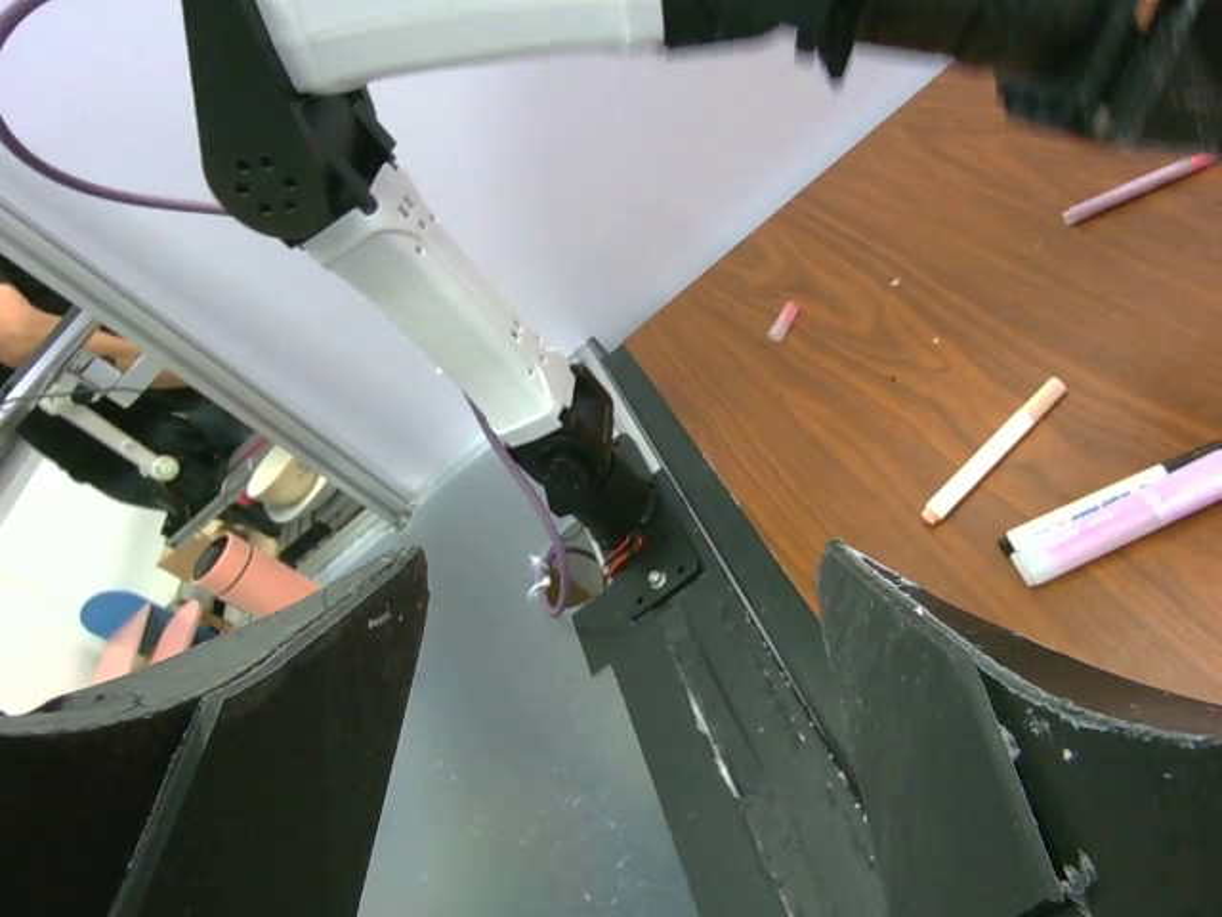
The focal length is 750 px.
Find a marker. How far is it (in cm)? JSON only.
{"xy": [1024, 419], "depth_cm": 47.0}
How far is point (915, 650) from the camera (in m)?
0.098
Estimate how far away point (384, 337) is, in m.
0.787
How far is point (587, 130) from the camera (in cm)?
73.0
